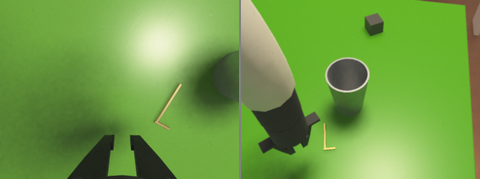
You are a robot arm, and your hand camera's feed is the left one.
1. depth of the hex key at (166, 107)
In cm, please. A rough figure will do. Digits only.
17
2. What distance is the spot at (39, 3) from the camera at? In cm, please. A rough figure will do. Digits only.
16
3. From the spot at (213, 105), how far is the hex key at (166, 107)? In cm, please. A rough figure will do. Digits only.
6
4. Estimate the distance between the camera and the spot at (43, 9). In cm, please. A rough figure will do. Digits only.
16
